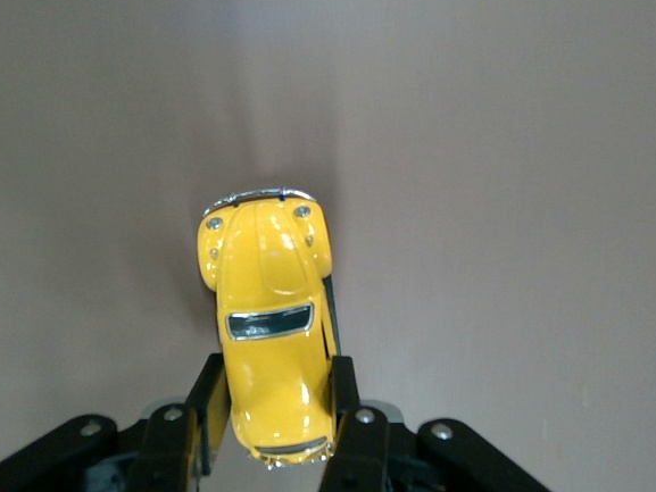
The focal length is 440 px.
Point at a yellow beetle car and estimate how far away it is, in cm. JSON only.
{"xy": [265, 253], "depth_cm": 14.3}
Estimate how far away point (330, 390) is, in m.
0.150
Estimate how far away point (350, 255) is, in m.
0.172
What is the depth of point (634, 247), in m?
0.183
